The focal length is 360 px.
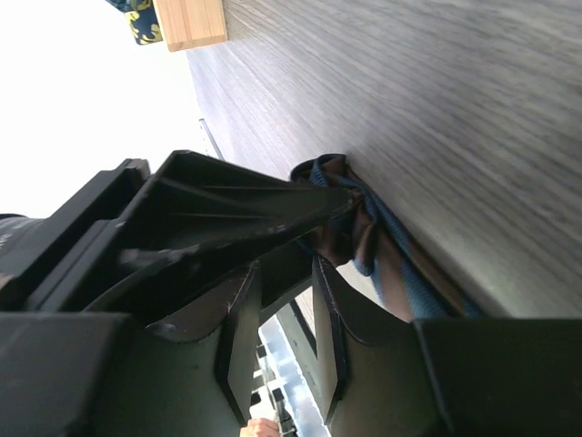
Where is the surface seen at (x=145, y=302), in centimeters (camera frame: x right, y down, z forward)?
(-4.2, 2.4, 10.0)

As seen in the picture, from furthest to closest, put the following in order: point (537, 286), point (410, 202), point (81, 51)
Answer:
point (81, 51) > point (410, 202) > point (537, 286)

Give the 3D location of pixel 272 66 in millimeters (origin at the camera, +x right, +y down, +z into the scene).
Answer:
(-13, -99, 232)

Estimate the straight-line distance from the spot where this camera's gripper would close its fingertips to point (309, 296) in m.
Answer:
0.187

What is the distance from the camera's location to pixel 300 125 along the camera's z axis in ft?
0.711

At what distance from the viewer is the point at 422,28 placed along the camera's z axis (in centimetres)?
10.3

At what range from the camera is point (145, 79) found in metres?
0.645

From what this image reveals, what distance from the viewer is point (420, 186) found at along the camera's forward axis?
126 mm

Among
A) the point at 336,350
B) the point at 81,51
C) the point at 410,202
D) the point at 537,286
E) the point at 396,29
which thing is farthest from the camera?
the point at 81,51

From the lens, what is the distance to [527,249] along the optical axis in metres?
0.092

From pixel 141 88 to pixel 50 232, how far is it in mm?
629

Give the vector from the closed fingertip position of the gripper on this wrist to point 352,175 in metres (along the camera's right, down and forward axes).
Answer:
(0.031, -0.038, 0.021)

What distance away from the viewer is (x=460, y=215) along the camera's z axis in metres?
0.111

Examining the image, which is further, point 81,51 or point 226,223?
point 81,51

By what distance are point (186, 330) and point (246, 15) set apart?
0.792 feet

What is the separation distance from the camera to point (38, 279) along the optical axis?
9.8 centimetres

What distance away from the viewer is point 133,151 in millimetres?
742

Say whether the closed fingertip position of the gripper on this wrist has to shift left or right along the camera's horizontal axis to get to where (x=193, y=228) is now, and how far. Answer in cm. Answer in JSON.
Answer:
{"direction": "left", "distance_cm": 3.6}

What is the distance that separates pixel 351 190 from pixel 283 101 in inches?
3.94

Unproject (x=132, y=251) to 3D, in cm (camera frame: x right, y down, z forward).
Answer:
(-5.1, 1.1, 11.2)

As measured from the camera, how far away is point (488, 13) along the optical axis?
8.2cm

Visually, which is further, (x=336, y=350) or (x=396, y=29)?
(x=396, y=29)

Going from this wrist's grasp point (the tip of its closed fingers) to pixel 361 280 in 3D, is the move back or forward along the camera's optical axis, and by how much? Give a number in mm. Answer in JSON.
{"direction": "forward", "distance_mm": 51}

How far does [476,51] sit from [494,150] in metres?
0.025

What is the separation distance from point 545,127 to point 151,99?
0.712 meters

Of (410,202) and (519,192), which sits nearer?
(519,192)

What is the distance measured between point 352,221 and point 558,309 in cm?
8.7
